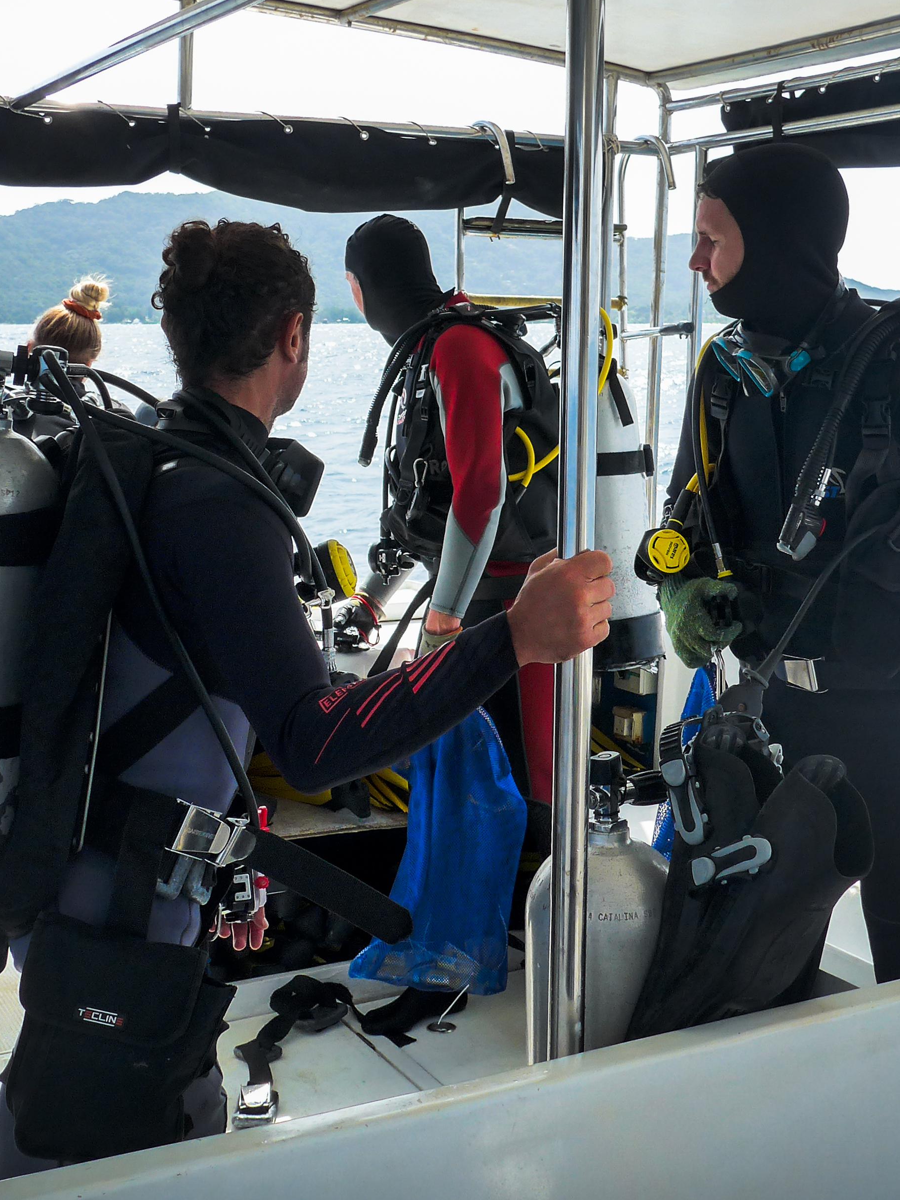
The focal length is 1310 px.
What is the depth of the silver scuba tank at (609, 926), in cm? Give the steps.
Edge pixels: (591, 756), (542, 1062)
Physical span ≈ 32.9 cm
Apparent span = √((591 - 542)² + (1062 - 756)²) = 310 px
Distance = focal length · physical span / apparent span = 1310 · 32.9 / 310 = 139.0 cm
